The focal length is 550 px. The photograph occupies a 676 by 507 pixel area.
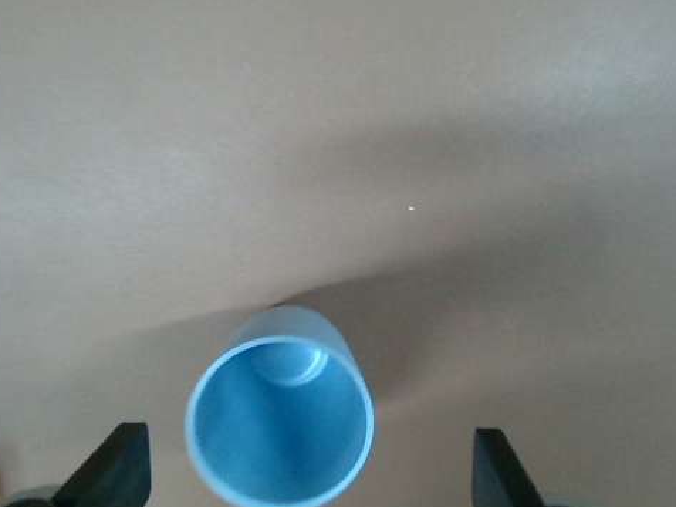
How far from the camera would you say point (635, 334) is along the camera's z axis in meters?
0.346

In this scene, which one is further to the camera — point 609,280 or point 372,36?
point 609,280

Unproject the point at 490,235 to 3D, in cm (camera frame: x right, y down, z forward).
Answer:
(9.2, -1.1, 33.2)

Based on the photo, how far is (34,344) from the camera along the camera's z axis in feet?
1.075

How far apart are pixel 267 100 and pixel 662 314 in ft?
0.915

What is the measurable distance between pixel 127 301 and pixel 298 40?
18.2 cm

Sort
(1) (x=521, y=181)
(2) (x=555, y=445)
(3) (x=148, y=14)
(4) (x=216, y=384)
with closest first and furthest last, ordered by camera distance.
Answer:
1. (4) (x=216, y=384)
2. (3) (x=148, y=14)
3. (1) (x=521, y=181)
4. (2) (x=555, y=445)

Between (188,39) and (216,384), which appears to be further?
(188,39)

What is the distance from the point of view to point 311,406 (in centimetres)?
31.6

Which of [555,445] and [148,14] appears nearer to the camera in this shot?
[148,14]

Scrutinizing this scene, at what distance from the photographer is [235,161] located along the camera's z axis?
1.043 feet

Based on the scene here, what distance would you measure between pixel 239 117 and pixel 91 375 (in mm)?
178

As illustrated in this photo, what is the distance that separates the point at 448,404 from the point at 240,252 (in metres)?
0.160

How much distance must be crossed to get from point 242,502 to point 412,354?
0.458 feet

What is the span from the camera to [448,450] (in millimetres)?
351

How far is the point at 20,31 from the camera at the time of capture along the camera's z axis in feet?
0.991

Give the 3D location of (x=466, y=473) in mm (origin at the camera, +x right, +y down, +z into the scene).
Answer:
(83, 142, 354)

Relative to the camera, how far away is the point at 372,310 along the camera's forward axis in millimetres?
335

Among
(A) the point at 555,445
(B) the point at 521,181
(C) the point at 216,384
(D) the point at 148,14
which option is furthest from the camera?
(A) the point at 555,445

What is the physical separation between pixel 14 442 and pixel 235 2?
29.2cm

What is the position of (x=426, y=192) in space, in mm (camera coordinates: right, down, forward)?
(53, -36, 326)

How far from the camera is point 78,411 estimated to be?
0.335m

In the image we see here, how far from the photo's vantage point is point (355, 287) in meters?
0.333
